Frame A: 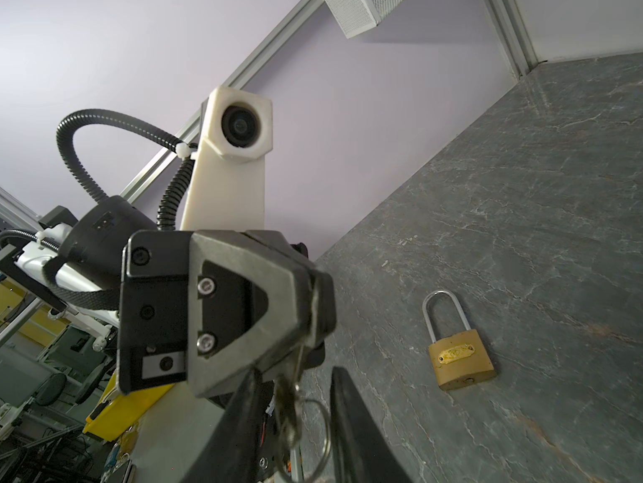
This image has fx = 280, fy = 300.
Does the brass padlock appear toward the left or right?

right

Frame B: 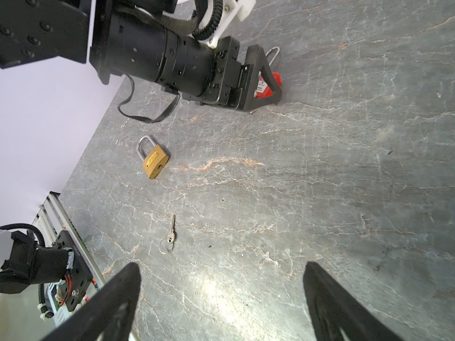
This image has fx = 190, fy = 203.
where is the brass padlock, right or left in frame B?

left

